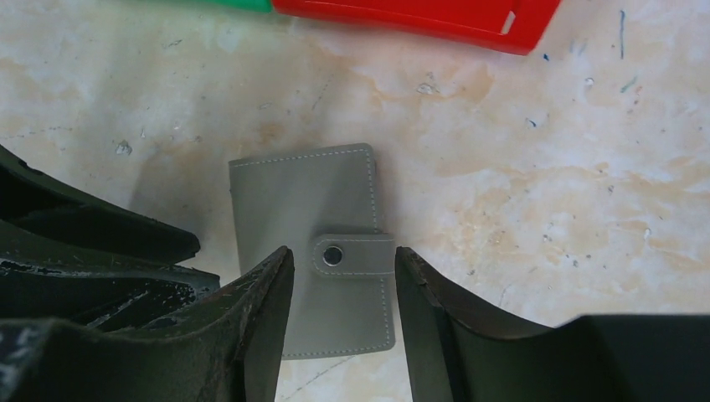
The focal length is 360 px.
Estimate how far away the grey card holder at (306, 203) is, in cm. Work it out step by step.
Physical size ≈ 10.3 cm
Edges: (303, 152), (329, 356)
Apparent size = √((329 - 303)² + (356 - 152)²) = 206 px
Distance = focal length · physical size / apparent size = 360 · 10.3 / 206 = 18.0 cm
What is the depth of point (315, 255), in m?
0.18
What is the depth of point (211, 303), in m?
0.09
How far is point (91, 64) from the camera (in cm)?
20.1
